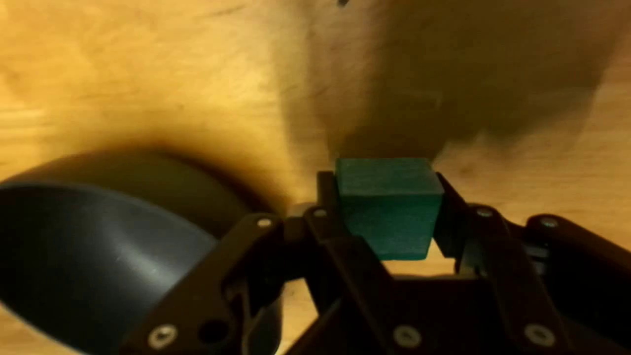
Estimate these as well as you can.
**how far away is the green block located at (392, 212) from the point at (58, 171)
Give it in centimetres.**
15.0

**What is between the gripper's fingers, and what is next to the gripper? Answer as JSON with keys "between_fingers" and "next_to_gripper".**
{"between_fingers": "green block", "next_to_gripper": "dark bowl"}

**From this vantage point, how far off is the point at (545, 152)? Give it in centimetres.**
18.5

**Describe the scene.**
A black gripper has a green block between its fingers above a light wooden surface. A dark bowl is at the left, and shadows fall across the wood.

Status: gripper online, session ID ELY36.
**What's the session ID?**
The session ID is ELY36.

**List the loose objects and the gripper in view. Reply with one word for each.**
Block, bowl, gripper

